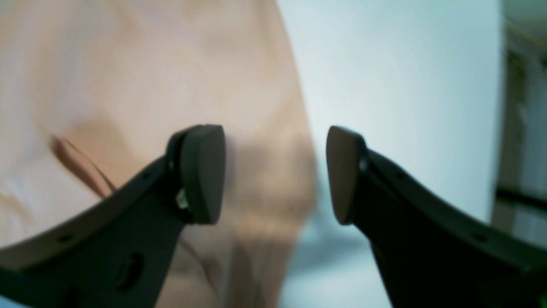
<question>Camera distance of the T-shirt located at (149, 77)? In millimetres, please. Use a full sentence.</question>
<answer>The z-distance from the camera to the T-shirt located at (149, 77) is 171 mm.</answer>
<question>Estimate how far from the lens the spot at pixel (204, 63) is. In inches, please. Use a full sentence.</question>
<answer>The distance between the lens and the spot at pixel (204, 63) is 7.0 in.</answer>
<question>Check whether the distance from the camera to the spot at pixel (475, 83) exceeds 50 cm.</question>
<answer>No.</answer>
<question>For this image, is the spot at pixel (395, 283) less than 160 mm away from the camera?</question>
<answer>Yes.</answer>
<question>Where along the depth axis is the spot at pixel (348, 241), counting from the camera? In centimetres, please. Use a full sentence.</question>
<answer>The camera is separated from the spot at pixel (348, 241) by 21.5 cm.</answer>
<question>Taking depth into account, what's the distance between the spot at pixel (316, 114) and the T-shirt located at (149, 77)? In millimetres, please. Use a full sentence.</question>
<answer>Taking depth into account, the spot at pixel (316, 114) and the T-shirt located at (149, 77) are 133 mm apart.</answer>
